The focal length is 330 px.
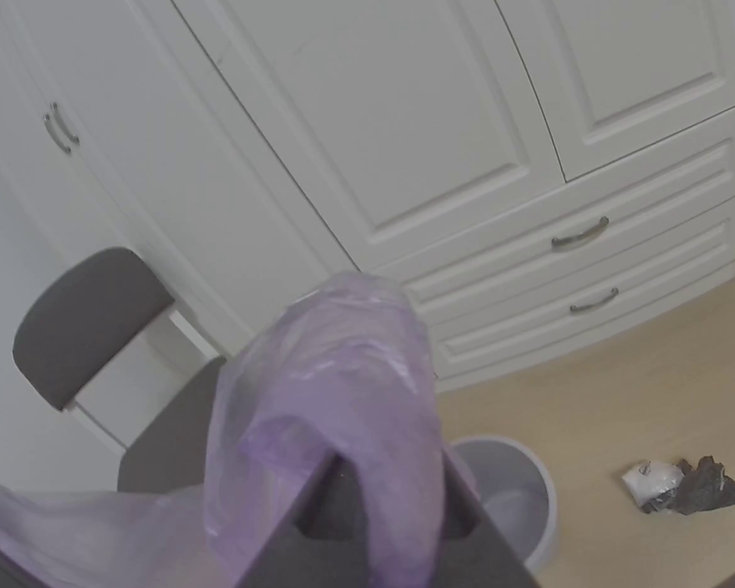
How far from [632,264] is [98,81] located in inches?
43.00

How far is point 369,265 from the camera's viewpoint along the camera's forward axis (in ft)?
2.010

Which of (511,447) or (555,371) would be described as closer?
(511,447)

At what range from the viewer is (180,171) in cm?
52.9

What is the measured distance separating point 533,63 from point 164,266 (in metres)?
0.827

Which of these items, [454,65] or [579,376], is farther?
[579,376]

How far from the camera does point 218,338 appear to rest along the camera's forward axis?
83.4cm

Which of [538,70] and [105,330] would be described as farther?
[105,330]

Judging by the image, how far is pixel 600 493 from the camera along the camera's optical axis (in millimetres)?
486

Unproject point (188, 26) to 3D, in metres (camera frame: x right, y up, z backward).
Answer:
(-0.285, 0.400, -0.363)

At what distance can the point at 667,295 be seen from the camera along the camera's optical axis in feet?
1.895

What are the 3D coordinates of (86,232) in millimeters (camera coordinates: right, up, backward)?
(-711, 130, -664)

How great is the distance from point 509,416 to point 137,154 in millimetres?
969

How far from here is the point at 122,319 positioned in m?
0.627

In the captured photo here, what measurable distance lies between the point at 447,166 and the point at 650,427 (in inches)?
25.17

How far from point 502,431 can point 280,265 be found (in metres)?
0.610

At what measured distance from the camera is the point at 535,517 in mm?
525

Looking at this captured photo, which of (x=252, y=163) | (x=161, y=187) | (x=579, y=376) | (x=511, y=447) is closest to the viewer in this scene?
(x=511, y=447)

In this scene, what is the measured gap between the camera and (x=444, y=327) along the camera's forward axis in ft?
2.287

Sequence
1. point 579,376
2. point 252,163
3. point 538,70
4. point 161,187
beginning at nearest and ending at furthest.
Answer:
point 538,70 → point 252,163 → point 161,187 → point 579,376

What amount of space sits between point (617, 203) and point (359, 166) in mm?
450

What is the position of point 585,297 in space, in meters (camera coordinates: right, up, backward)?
(0.451, -0.018, -0.602)

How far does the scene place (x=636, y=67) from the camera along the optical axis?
0.320m
